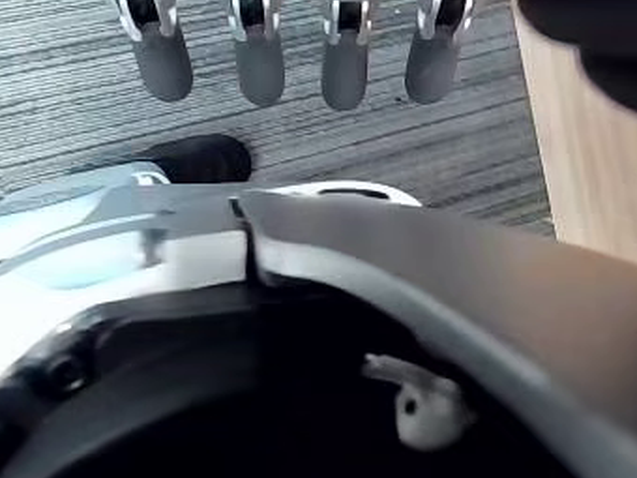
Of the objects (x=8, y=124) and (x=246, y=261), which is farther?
(x=8, y=124)

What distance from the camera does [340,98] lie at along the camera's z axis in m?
0.174

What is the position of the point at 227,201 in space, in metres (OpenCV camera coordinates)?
(-0.016, -0.007, 0.102)

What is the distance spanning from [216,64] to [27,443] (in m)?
0.553

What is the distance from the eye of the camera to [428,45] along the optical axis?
0.481 ft

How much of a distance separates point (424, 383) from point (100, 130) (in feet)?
1.836

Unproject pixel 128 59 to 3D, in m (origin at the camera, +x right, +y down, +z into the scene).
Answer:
(-0.190, -0.181, 0.560)

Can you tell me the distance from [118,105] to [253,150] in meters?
0.142

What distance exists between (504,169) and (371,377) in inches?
26.45

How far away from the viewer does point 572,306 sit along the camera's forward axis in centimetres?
6.7

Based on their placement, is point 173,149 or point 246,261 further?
point 173,149

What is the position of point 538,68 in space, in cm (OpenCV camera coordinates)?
(26.3, -20.4, 66.1)

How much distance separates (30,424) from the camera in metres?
0.077

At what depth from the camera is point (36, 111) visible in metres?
0.545

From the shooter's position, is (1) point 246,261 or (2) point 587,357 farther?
(1) point 246,261

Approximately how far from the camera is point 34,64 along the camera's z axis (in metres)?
0.538

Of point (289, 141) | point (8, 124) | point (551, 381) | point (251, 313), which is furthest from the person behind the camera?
point (289, 141)

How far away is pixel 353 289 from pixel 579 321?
2.8 cm

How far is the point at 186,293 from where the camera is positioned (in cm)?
8.6

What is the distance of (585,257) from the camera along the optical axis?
0.078m

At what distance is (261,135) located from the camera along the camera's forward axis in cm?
60.7

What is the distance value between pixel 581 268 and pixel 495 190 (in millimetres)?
651

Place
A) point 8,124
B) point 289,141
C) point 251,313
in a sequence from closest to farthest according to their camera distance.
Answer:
point 251,313
point 8,124
point 289,141
